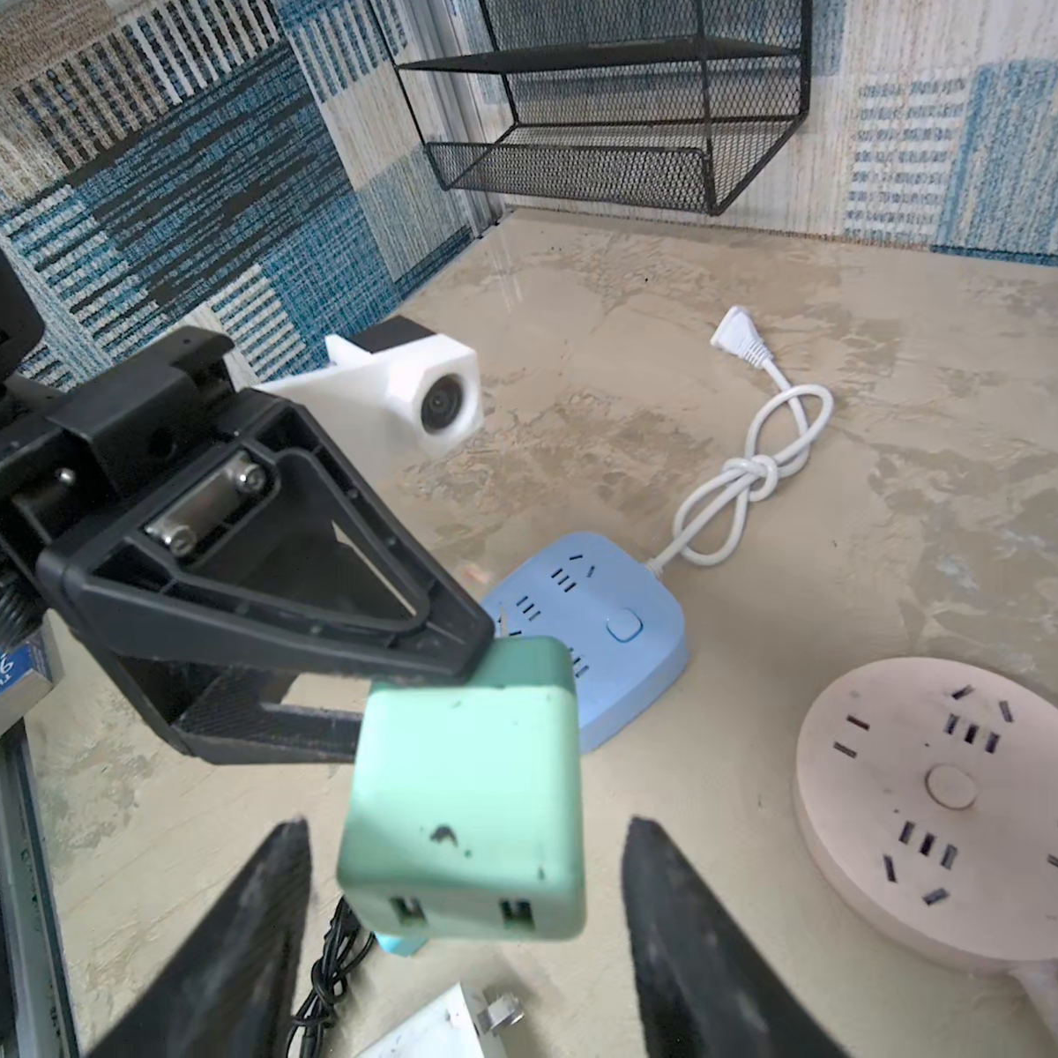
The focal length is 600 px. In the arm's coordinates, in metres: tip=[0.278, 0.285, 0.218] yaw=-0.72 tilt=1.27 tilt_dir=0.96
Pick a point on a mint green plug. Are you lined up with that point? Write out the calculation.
Mint green plug: at (463, 787)
Where the gripper would land if lowered vertically: (469, 864)
Error right in the image ≈ -0.001 m
Error up in the image ≈ 0.010 m
Image right, in the arm's axes = (cos(yaw), sin(yaw)) = (cos(-0.72), sin(-0.72)) = (0.752, -0.659)
Image up, in the arm's axes = (-sin(yaw), cos(yaw)) = (0.659, 0.752)
Move = error right × image right + error up × image up = -0.001 × (0.752, -0.659) + 0.010 × (0.659, 0.752) = (0.006, 0.008) m
New position = tip + move = (0.278, 0.285) + (0.006, 0.008) = (0.284, 0.293) m
Length of the move = √(0.006² + 0.008²) = 0.010 m
Lined up (within 0.02 m)? 0.010 < 0.02, so yes
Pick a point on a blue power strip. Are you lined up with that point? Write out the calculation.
Blue power strip: at (591, 622)
Where the gripper would land if lowered vertically: (469, 864)
Error right in the image ≈ 0.009 m
Error up in the image ≈ 0.155 m
Image right, in the arm's axes = (cos(yaw), sin(yaw)) = (cos(-0.72), sin(-0.72)) = (0.752, -0.659)
Image up, in the arm's axes = (-sin(yaw), cos(yaw)) = (0.659, 0.752)
Move = error right × image right + error up × image up = 0.009 × (0.752, -0.659) + 0.155 × (0.659, 0.752) = (0.109, 0.111) m
New position = tip + move = (0.278, 0.285) + (0.109, 0.111) = (0.387, 0.396) m
Length of the move = √(0.109² + 0.111²) = 0.156 m
Lined up (within 0.02 m)? 0.156 ≥ 0.02, so no
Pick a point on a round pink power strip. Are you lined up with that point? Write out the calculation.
Round pink power strip: at (957, 805)
Where the gripper would land if lowered vertically: (469, 864)
Error right in the image ≈ 0.128 m
Error up in the image ≈ 0.055 m
Image right, in the arm's axes = (cos(yaw), sin(yaw)) = (cos(-0.72), sin(-0.72)) = (0.752, -0.659)
Image up, in the arm's axes = (-sin(yaw), cos(yaw)) = (0.659, 0.752)
Move = error right × image right + error up × image up = 0.128 × (0.752, -0.659) + 0.055 × (0.659, 0.752) = (0.133, -0.043) m
New position = tip + move = (0.278, 0.285) + (0.133, -0.043) = (0.411, 0.242) m
Length of the move = √(0.133² + (-0.043)²) = 0.140 m
Lined up (within 0.02 m)? 0.140 ≥ 0.02, so no
